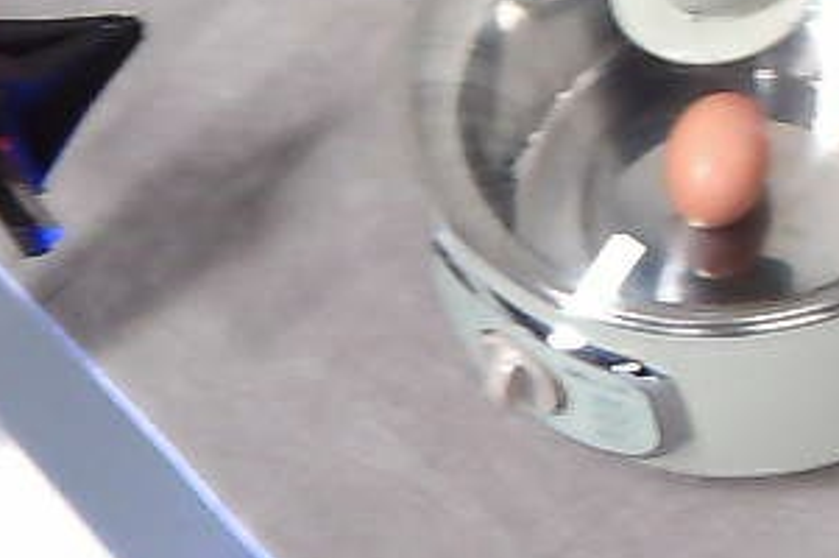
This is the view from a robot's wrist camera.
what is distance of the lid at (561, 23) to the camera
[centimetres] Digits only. 53.5
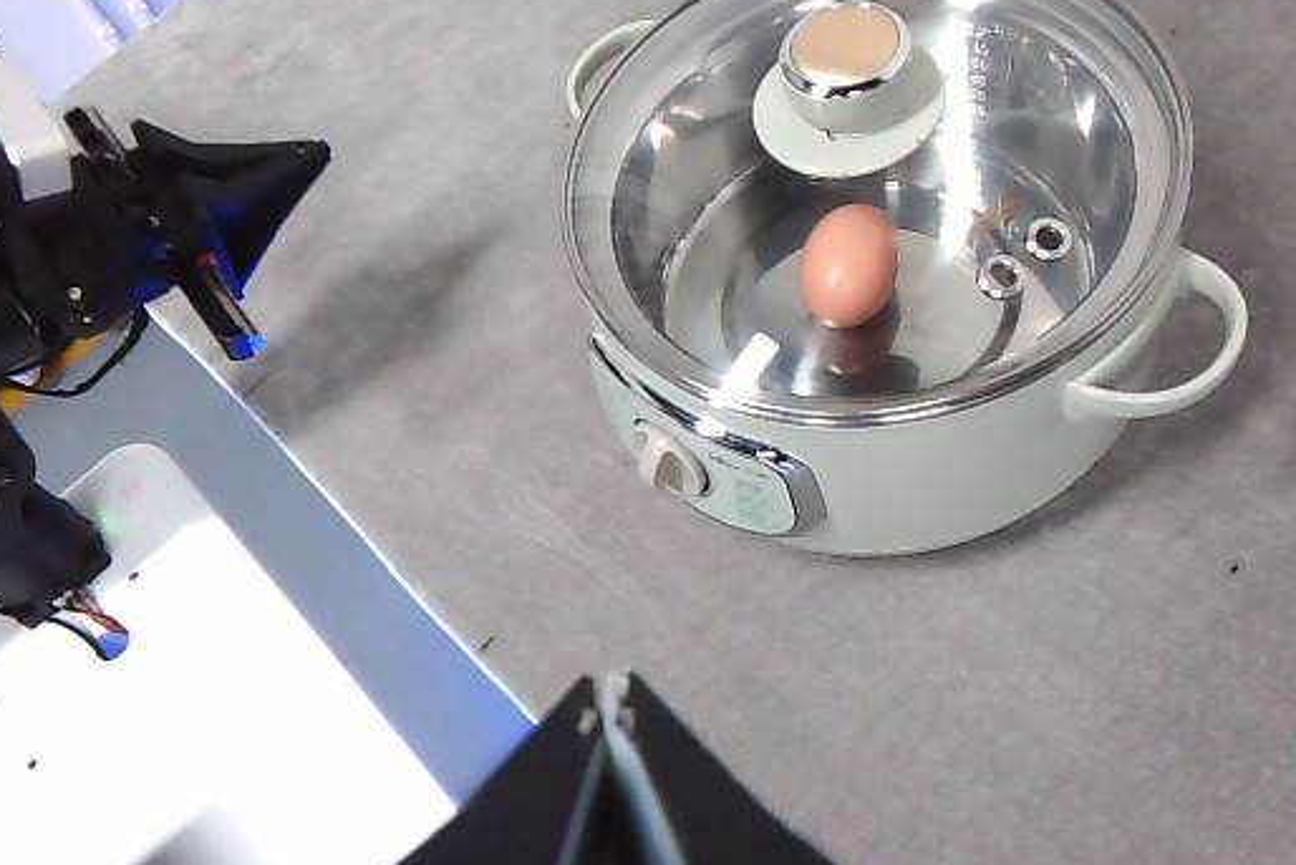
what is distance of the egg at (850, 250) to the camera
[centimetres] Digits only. 48.2
